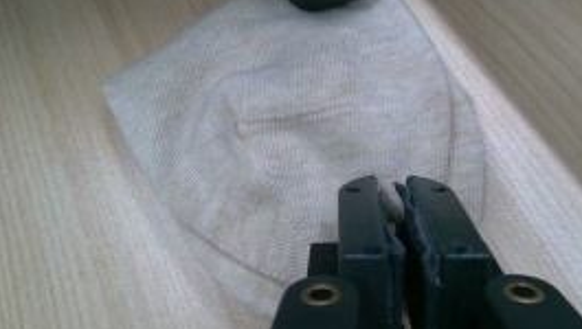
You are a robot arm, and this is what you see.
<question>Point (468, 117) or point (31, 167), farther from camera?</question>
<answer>point (31, 167)</answer>
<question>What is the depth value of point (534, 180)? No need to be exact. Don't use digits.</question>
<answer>one hundred eighteen millimetres</answer>
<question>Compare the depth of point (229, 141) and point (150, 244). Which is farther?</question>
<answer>point (150, 244)</answer>
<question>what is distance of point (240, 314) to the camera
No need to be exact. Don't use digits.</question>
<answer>one hundred eighteen millimetres</answer>
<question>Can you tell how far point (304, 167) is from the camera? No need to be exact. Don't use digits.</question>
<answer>one hundred one millimetres</answer>
